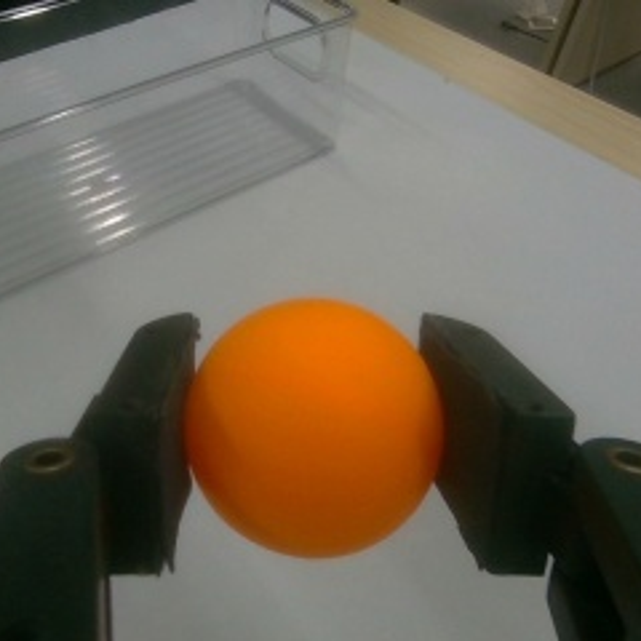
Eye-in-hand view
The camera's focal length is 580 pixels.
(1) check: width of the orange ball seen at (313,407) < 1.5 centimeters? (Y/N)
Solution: N
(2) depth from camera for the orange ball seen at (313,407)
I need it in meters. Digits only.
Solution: 0.076
